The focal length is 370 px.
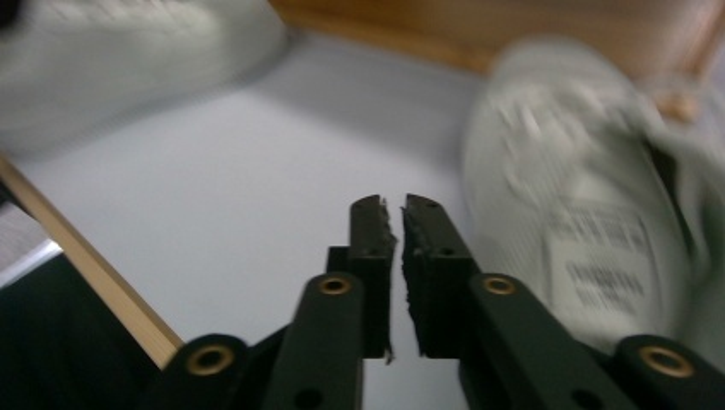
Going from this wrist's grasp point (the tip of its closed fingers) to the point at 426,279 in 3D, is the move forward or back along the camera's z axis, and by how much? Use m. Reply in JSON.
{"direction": "back", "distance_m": 0.036}

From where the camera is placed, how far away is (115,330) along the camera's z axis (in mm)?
218

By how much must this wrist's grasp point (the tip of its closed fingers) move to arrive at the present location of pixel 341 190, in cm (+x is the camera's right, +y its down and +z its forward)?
(-2.3, -1.6, 14.1)

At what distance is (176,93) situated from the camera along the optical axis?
353 mm

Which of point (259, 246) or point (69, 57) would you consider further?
point (69, 57)

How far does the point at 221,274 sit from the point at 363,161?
0.398 feet

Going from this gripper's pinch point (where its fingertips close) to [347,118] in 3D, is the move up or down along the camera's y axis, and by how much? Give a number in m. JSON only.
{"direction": "up", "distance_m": 0.076}

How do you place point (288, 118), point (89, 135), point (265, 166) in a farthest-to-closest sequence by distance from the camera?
point (89, 135)
point (288, 118)
point (265, 166)

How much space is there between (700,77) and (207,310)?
1.207ft

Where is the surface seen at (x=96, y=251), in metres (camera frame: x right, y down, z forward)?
(-0.182, 0.033, 0.254)

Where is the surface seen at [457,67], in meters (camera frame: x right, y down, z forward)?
(0.083, -0.119, 0.320)

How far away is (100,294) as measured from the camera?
23.0 centimetres

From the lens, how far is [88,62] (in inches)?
12.60

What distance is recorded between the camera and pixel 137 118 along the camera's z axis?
0.349 meters

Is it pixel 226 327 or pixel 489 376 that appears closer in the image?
pixel 489 376

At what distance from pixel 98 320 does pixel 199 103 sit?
20.9 cm

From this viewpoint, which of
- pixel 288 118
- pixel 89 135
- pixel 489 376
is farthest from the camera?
pixel 89 135

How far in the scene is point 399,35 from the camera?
0.356 metres

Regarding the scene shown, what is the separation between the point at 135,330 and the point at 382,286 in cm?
19.7

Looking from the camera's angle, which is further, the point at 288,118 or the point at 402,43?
the point at 402,43

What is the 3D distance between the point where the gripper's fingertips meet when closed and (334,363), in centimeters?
6.4

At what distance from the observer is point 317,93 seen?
1.081 ft

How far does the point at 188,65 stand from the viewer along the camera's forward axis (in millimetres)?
340

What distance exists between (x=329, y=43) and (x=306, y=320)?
1.218ft

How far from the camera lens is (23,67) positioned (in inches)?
12.02

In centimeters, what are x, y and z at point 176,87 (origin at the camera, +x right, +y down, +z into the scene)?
(-17.5, -11.1, 35.0)

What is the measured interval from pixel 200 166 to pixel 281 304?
0.146 m
